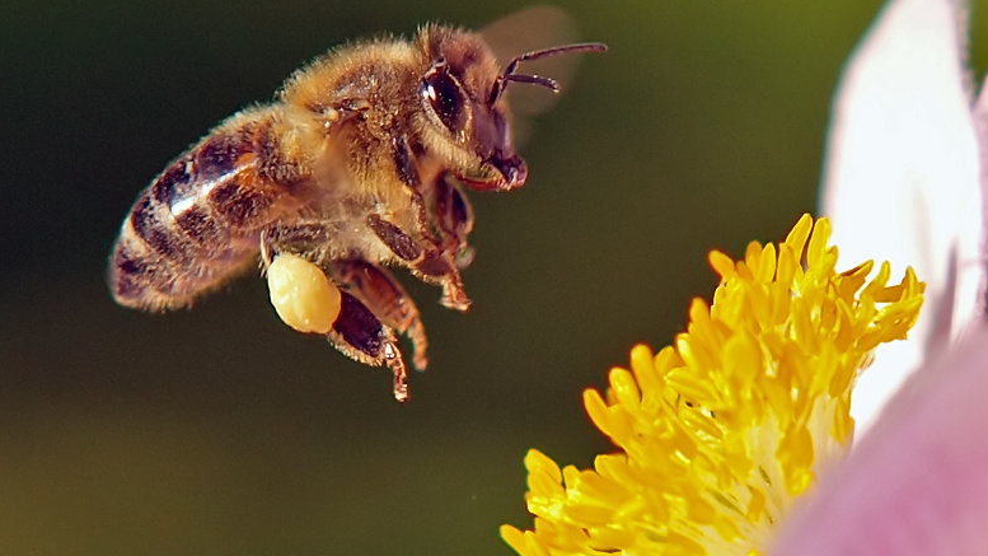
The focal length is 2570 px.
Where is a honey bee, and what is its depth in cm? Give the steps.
Pixel: (342, 191)
Edges: (127, 305), (603, 50)
Apparent span = sqrt((603 - 127)**2 + (305 - 50)**2) = 540 px
Actual span ~ 1.6 cm
Depth = focal length * actual span / apparent span = 2570 * 1.6 / 540 = 7.6 cm
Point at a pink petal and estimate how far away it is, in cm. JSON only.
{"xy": [911, 167], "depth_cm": 7.0}
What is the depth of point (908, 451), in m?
0.047
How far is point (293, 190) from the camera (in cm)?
7.4
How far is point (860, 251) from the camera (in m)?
0.072
